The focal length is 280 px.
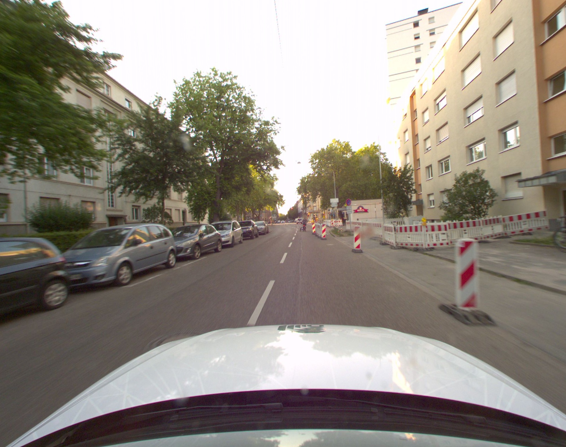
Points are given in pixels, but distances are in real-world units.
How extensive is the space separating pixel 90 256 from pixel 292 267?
17.2 ft

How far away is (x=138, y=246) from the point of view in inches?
325

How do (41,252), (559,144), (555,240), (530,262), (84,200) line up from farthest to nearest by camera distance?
(84,200), (559,144), (555,240), (530,262), (41,252)

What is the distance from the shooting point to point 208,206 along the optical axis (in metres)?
32.9

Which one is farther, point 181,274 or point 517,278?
point 181,274

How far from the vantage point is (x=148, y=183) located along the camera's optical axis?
60.4 ft

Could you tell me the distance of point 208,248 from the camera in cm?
1351

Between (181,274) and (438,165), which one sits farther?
(438,165)

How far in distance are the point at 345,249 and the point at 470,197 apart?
26.9ft

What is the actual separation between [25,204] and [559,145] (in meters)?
30.7

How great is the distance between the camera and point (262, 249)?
584 inches

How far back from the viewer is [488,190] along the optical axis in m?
15.0

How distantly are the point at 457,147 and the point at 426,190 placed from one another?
7.39 m

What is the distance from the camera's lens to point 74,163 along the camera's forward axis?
10811mm

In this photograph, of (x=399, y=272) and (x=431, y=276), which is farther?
(x=399, y=272)

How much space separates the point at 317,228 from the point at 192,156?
1229 centimetres

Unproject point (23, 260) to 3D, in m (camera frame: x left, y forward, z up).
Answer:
(4.86, 5.58, -0.67)

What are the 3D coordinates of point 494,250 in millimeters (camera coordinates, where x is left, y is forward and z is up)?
(-7492, 9620, -930)

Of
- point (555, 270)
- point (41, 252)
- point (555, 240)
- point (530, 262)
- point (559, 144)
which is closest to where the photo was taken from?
point (41, 252)

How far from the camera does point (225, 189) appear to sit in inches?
1301

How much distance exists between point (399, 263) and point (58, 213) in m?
18.0

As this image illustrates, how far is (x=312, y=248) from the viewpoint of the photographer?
1465 centimetres

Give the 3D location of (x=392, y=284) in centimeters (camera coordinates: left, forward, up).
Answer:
(-249, 628, -137)
